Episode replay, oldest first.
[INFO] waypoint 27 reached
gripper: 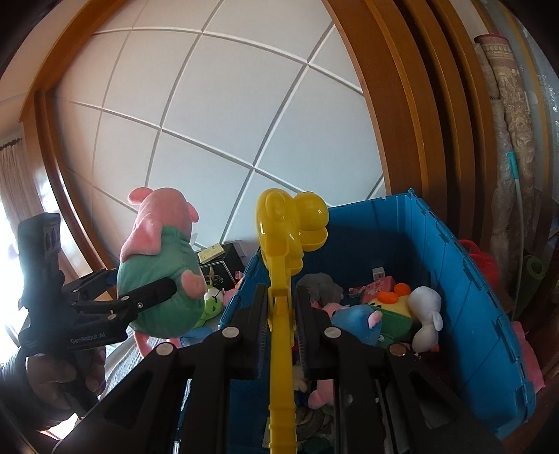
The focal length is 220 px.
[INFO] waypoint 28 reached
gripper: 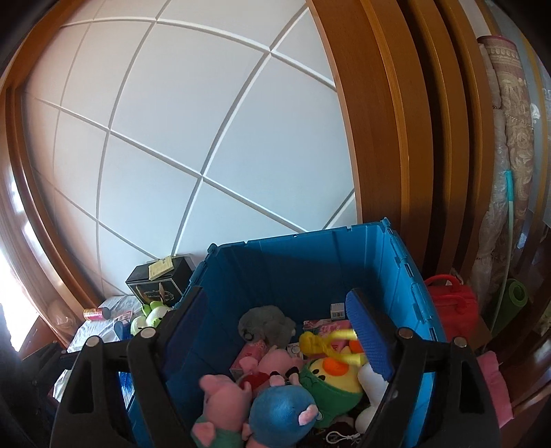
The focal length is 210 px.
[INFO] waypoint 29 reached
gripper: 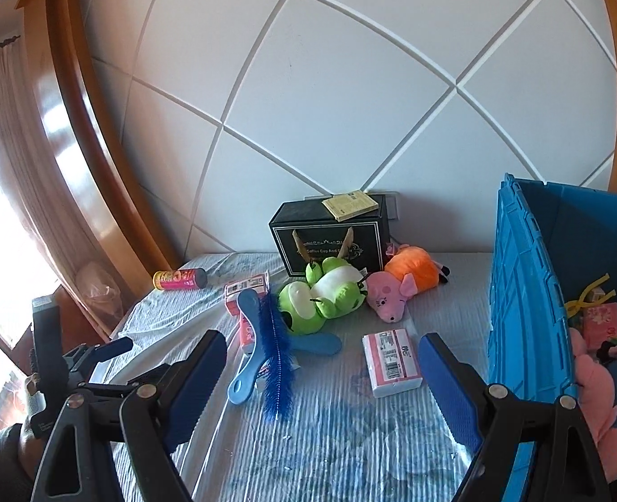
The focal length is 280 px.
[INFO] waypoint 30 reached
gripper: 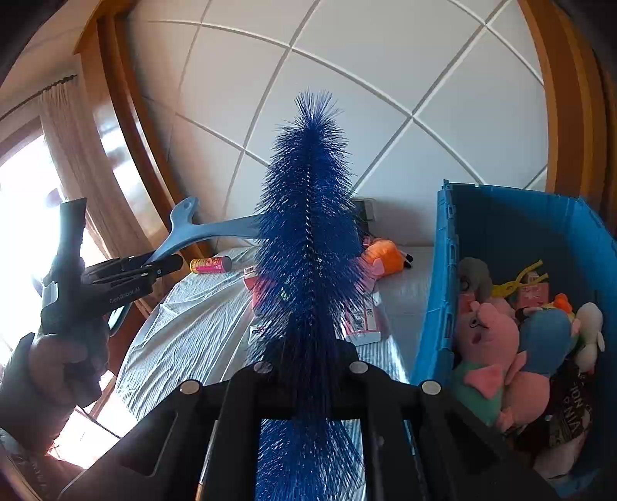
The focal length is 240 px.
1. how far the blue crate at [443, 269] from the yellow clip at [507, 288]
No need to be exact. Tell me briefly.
Close to 40 centimeters.
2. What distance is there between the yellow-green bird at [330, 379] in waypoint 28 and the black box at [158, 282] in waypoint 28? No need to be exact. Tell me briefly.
About 65 centimeters, straight-line.
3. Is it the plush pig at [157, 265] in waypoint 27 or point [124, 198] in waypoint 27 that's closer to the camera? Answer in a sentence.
The plush pig at [157, 265] in waypoint 27 is nearer.
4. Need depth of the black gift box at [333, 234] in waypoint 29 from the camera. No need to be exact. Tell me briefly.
64 centimeters.
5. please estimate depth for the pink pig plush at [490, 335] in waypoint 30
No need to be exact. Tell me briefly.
24 centimeters or so.
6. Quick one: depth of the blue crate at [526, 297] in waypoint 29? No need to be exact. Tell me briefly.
Roughly 22 centimeters from the viewpoint.
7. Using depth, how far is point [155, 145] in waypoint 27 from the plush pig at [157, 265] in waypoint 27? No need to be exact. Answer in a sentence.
It comes to 79 centimeters.
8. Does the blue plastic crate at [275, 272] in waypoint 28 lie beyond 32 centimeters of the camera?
Yes.
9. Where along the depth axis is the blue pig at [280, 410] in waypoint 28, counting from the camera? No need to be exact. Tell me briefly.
About 20 centimeters.
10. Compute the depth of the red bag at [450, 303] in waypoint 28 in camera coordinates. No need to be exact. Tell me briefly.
39 centimeters or so.
